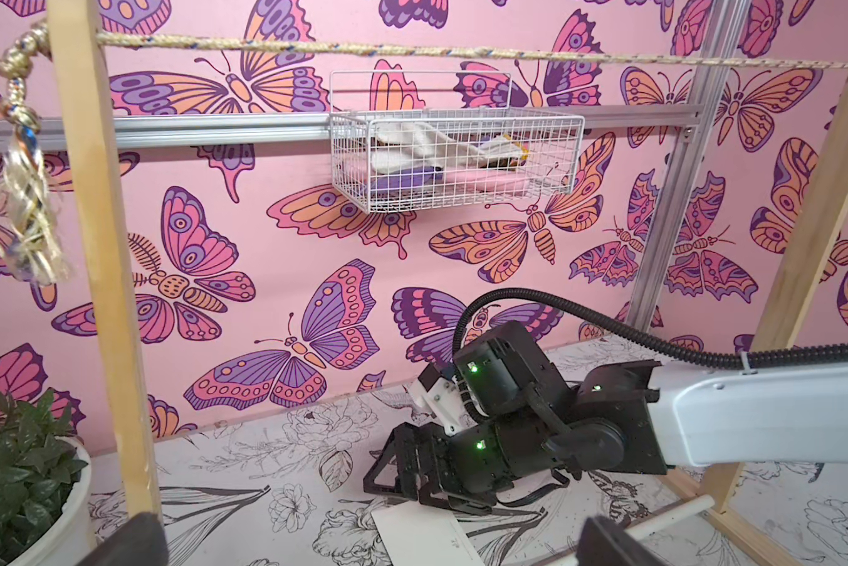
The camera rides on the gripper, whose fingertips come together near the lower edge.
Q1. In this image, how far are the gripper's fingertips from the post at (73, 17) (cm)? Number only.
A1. 16.8

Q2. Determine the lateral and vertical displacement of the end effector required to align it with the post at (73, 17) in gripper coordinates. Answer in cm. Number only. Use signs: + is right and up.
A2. -9.5, 10.2

